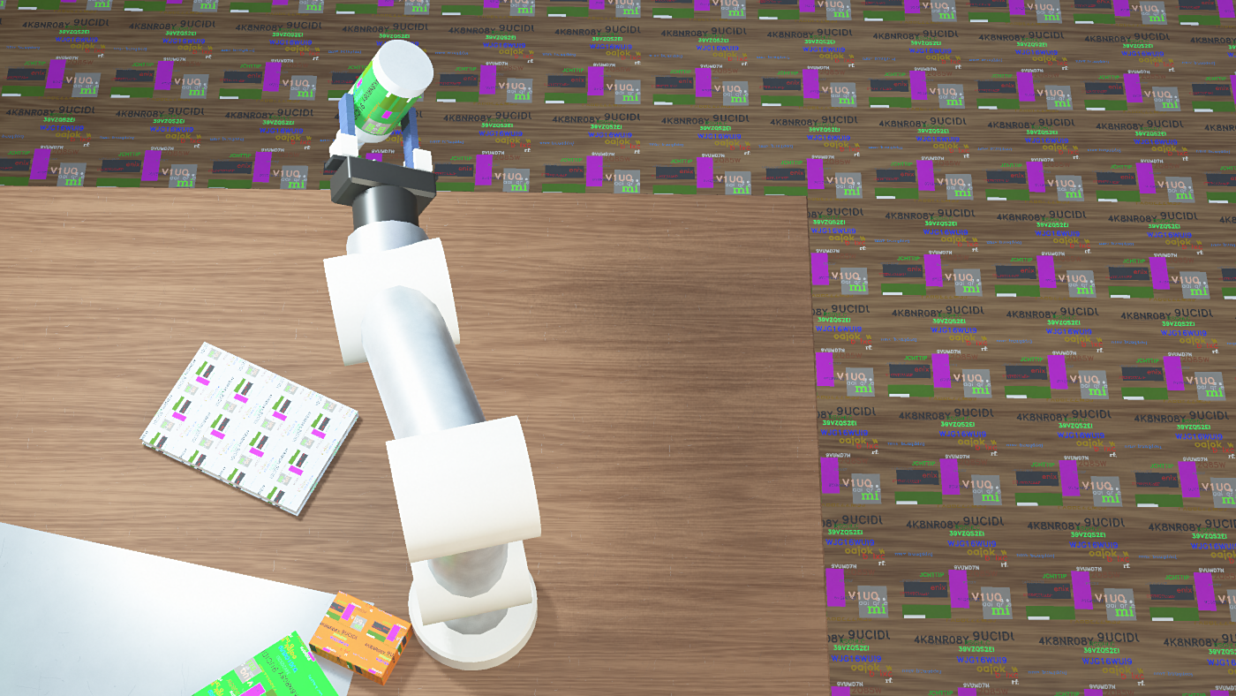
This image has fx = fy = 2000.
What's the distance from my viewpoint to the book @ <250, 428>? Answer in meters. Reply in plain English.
2.34 metres from the camera.
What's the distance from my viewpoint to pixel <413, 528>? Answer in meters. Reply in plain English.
1.71 metres from the camera.
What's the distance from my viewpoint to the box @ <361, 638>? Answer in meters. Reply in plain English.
2.20 metres from the camera.
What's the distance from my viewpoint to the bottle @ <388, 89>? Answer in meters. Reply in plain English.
2.06 metres from the camera.
